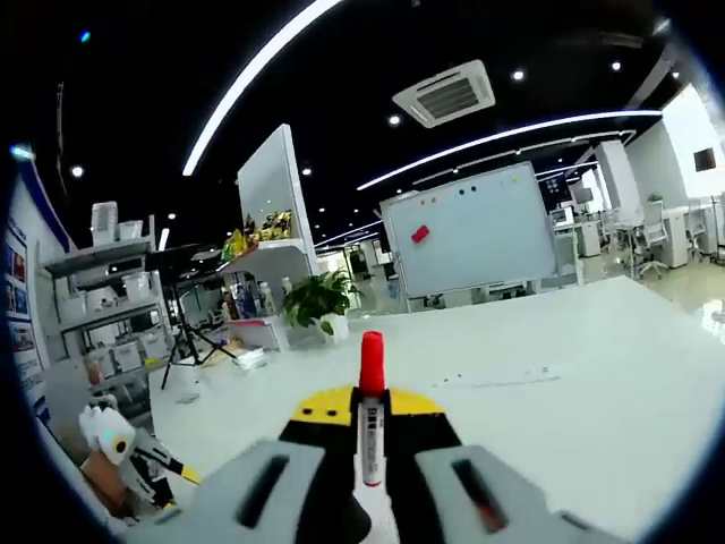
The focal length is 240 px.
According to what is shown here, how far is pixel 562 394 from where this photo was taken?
27.8cm

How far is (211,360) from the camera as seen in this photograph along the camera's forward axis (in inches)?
40.70

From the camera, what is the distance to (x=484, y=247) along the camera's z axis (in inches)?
45.17

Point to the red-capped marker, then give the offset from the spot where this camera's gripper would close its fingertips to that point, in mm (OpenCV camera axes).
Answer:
(370,398), offset (-13, 6, -22)

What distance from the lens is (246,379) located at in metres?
0.739

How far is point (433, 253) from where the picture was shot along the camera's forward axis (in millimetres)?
1307

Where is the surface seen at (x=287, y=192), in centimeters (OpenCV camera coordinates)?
(-52.1, -47.8, 129.2)

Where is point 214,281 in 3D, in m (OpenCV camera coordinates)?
(-4.878, 0.272, 6.073)

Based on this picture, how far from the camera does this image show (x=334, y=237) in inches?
227.23

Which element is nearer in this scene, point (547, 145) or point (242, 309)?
point (242, 309)

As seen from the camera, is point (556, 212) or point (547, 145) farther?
point (547, 145)

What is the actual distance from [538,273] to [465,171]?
451.2 cm

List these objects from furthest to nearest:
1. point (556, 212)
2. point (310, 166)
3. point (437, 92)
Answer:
point (310, 166)
point (556, 212)
point (437, 92)

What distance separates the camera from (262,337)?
3.647 ft

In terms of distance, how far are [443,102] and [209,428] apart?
9.394 ft

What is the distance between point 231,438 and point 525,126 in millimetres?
4355

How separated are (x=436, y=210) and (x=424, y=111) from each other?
1589mm

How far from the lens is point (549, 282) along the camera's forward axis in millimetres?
1666
